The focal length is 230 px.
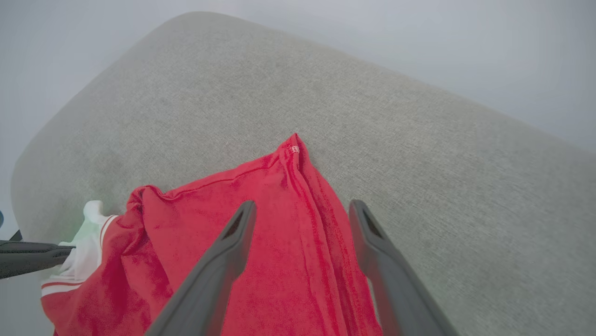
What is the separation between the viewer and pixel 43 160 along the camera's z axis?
33.7cm

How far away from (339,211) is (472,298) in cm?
11.4

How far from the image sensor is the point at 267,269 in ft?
0.639

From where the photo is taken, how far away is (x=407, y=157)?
0.733 ft

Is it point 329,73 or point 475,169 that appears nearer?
point 475,169

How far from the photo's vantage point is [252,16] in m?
0.532

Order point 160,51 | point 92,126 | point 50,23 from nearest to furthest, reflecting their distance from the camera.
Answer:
point 92,126 < point 160,51 < point 50,23

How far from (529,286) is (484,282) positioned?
32 mm

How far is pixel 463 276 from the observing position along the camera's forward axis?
0.554ft

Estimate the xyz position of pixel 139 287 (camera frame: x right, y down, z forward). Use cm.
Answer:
(-14.0, 10.7, 20.1)

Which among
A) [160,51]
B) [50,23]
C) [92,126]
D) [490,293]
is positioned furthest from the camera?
[50,23]

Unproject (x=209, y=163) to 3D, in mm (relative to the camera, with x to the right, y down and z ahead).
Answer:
(-98, -5, 258)

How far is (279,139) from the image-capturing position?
25.7 centimetres

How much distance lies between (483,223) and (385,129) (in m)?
0.120

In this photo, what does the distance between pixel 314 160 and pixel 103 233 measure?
0.733 ft

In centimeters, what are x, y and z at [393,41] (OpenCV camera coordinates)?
(16.0, -20.9, 37.3)

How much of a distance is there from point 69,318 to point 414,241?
310mm

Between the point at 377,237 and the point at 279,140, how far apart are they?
186 mm

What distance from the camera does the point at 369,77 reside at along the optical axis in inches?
11.37

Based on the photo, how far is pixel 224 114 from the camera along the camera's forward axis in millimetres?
291

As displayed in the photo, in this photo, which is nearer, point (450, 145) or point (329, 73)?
point (450, 145)

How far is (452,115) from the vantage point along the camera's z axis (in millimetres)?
243
